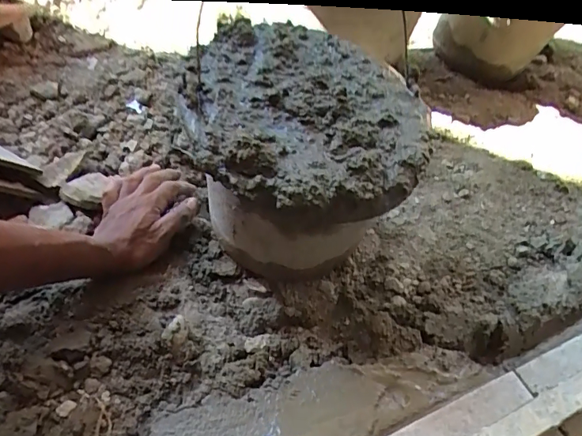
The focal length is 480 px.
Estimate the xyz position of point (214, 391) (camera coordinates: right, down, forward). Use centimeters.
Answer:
(-7.4, 16.7, 46.4)

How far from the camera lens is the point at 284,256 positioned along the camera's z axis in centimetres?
51.2

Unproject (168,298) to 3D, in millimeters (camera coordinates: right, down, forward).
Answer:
(-142, 92, 554)

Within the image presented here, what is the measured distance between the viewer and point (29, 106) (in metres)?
0.806

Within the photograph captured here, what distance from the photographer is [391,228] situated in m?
0.661

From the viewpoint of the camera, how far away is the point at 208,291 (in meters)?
0.567

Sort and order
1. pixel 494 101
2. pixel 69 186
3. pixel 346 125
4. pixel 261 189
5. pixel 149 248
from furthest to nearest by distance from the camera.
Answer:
pixel 494 101
pixel 69 186
pixel 149 248
pixel 346 125
pixel 261 189

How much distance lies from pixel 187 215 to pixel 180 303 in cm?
11.3

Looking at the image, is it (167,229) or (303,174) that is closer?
(303,174)

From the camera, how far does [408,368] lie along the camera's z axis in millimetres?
489

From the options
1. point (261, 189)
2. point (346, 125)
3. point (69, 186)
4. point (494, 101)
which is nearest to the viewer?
point (261, 189)

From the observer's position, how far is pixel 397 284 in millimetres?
603

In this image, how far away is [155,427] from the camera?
1.442ft

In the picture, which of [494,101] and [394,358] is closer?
[394,358]

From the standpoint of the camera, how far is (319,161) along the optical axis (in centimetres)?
42.0

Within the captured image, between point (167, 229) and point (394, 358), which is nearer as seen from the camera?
point (394, 358)

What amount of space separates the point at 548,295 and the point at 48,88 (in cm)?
83.6

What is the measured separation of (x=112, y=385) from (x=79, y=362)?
0.041m

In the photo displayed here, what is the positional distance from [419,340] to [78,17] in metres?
0.982

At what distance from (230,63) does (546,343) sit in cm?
45.7

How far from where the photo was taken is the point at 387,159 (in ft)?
1.431

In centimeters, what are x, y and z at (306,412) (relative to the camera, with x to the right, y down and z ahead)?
(1.4, 18.3, 45.2)

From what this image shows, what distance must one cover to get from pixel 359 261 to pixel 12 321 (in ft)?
1.336
